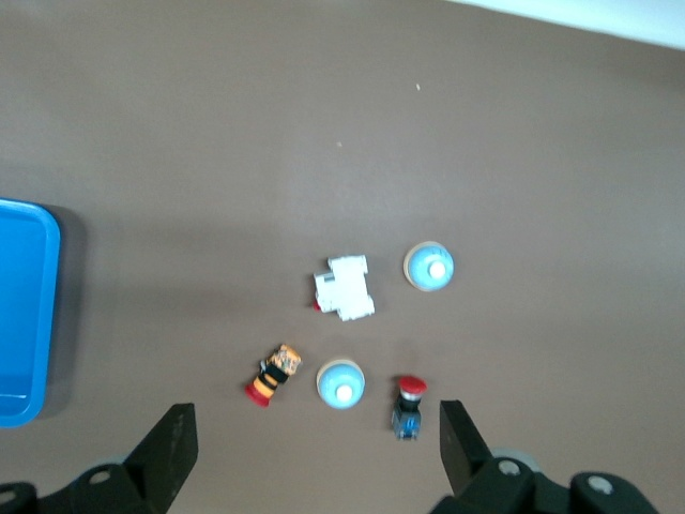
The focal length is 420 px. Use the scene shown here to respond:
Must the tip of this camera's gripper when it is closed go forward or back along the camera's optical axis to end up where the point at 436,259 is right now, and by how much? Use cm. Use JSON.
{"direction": "forward", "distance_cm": 36.2}

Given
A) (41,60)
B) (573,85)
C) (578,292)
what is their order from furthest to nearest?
(578,292)
(573,85)
(41,60)

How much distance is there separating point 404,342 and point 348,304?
110mm

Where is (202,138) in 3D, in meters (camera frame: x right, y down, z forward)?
(-0.174, -0.147, 0.504)

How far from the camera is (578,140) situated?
1.886ft

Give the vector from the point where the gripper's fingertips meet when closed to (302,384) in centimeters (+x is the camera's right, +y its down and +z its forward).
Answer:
(-4.7, 11.1, 39.5)

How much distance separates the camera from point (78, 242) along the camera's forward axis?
0.497 metres

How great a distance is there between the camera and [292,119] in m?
0.517

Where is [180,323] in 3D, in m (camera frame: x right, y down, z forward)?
(-0.210, 0.083, 0.526)

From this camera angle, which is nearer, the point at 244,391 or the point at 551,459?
the point at 244,391

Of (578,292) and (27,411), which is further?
(578,292)

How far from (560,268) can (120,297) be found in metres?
0.596

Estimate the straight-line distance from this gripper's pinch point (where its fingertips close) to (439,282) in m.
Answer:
0.392

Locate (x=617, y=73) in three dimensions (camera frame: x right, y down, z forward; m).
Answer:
(0.379, -0.258, 0.571)

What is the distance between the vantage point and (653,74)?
579 mm

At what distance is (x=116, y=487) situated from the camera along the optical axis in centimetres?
9.9

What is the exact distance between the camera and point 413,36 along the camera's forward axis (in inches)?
20.73

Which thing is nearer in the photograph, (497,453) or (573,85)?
(573,85)

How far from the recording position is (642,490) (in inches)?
25.90

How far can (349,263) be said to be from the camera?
1.684 ft

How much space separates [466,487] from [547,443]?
634mm

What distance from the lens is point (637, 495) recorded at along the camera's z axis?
0.307ft

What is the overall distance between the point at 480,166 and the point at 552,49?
186mm

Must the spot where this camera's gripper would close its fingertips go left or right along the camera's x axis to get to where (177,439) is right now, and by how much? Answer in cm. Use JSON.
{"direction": "left", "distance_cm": 4.3}

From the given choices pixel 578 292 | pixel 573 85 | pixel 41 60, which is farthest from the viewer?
pixel 578 292

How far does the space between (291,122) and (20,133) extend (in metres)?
0.312

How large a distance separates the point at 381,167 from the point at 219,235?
0.224 metres
